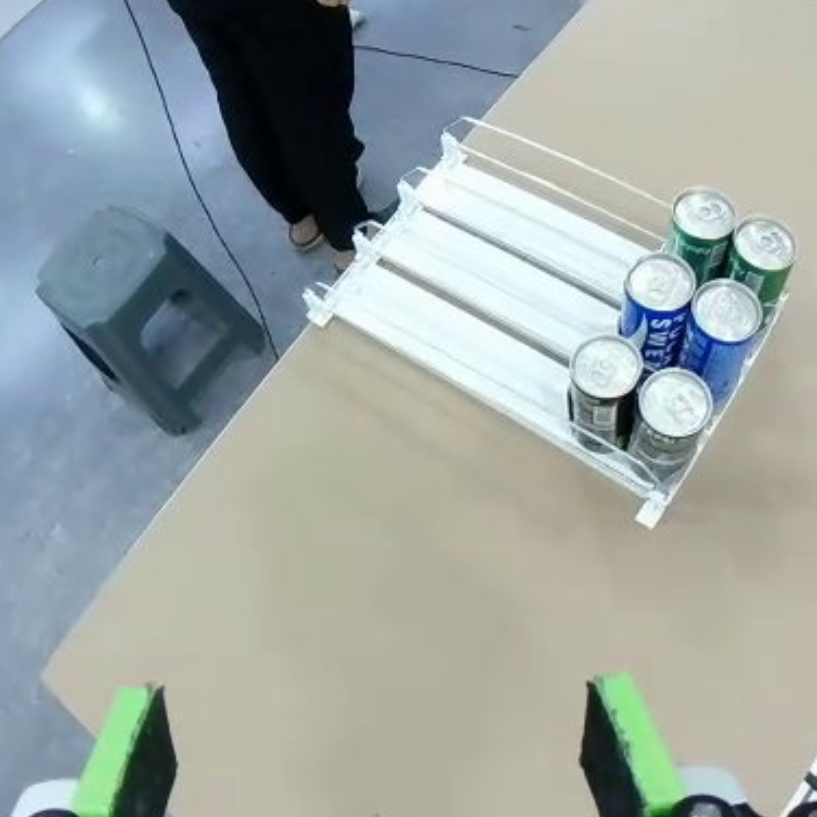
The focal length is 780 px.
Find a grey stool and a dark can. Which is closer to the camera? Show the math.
Grey stool: pixel (122, 270), depth ≈ 146.4 cm
Dark can: pixel (659, 292), depth ≈ 53.4 cm
Depths: 53.4 < 146.4
Answer: dark can
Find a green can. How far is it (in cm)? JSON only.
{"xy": [702, 216], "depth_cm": 54.8}
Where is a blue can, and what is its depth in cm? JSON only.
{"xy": [726, 313], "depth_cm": 51.5}
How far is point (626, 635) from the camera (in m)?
0.59
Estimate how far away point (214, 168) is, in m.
2.10
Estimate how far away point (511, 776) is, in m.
0.57
